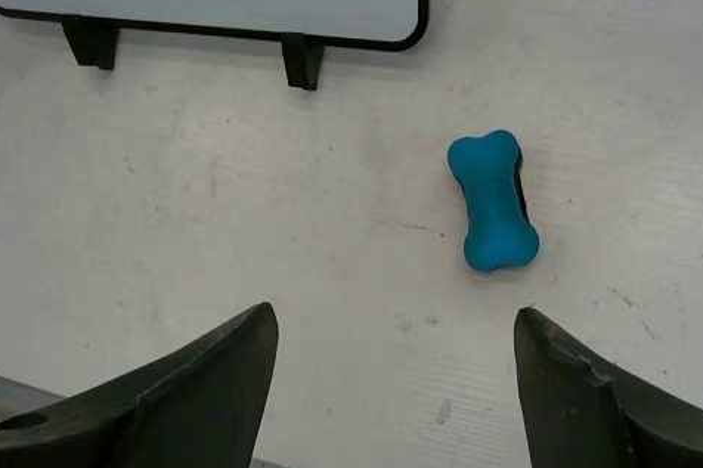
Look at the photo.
Query: to reach the black stand at (x=90, y=37) do the jaws go right? Yes or no?
Result: No
Query: How big is the gap between the gripper tips and the blue bone-shaped eraser (inches)?
Result: 6.8
Query: Along the gripper's pointing direction, would the black stand at (x=90, y=37) lie beyond a 4 inches advance? Yes or no?
Result: Yes
